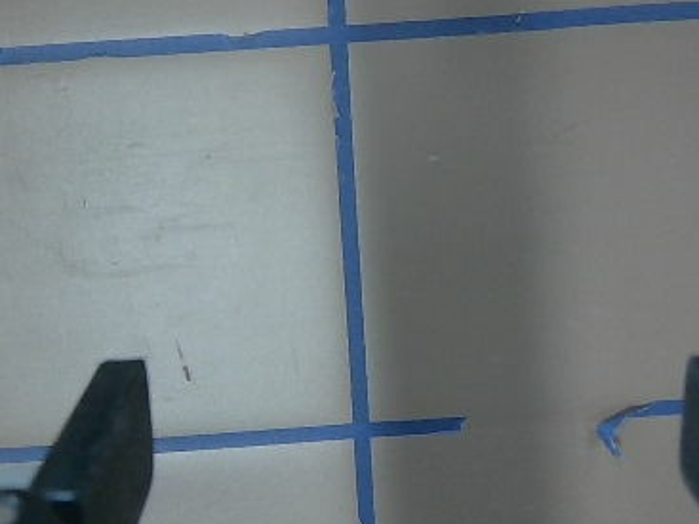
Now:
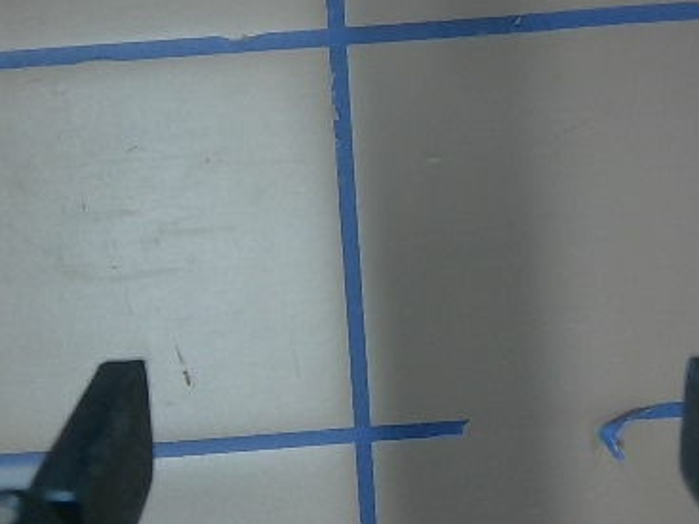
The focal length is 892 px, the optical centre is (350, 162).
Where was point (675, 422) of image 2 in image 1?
[673, 420]
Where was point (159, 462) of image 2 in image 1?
[158, 458]
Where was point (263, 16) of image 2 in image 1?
[264, 13]
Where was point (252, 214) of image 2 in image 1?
[252, 211]
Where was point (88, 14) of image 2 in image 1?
[90, 10]
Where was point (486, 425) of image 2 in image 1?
[484, 422]
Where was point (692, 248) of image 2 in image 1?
[690, 247]
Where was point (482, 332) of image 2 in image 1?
[481, 329]
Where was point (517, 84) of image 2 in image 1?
[516, 83]
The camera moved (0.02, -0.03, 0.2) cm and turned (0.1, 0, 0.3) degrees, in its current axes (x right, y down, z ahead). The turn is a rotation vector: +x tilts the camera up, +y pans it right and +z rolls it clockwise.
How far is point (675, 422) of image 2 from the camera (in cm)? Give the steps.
Match in image 1: (673, 420)
Lens distortion: small
Corrected for the turn = (673, 420) rotated by (-0.1, 0, -0.3) degrees = (675, 420)
Shift in y = 420 − 422 = -2 px, too small to triangulate
Depth ≈ 54.0 cm
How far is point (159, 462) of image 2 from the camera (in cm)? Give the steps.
Match in image 1: (158, 458)
Lens distortion: small
Corrected for the turn = (158, 458) rotated by (-0.1, 0, -0.3) degrees = (159, 461)
Shift in y = 461 − 462 = -1 px, too small to triangulate
Depth ≈ 53.6 cm
